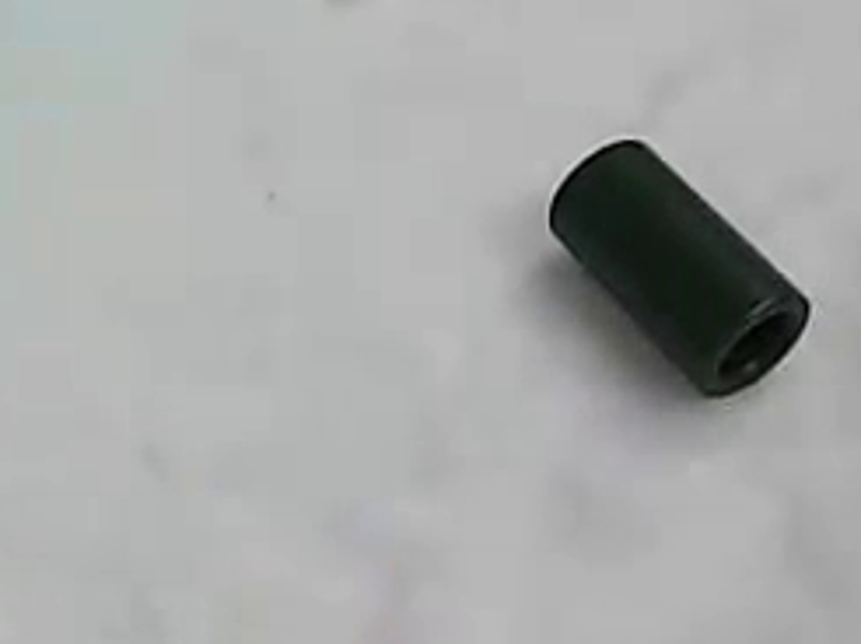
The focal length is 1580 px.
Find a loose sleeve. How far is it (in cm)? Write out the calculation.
Pixel: (680, 264)
Opposite edges: (574, 168), (771, 365)
Size in the image = sqrt((771 - 574)^2 + (365 - 168)^2) = 279 px
Physical size ≈ 3.7 cm
Distance = focal length * physical size / size in the image = 1580 * 3.7 / 279 = 21.0 cm
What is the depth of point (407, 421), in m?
0.21
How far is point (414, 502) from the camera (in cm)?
20.6
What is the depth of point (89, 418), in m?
0.22
